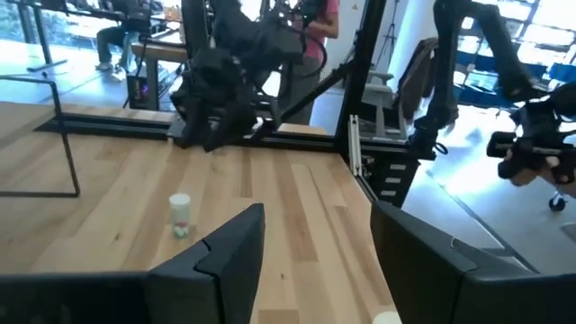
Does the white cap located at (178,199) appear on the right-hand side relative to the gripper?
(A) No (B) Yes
A
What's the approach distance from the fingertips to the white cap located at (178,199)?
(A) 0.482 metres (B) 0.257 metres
B
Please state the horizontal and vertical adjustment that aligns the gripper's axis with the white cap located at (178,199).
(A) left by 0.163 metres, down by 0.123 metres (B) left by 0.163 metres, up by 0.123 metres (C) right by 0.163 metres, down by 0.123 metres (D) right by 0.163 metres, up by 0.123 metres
A
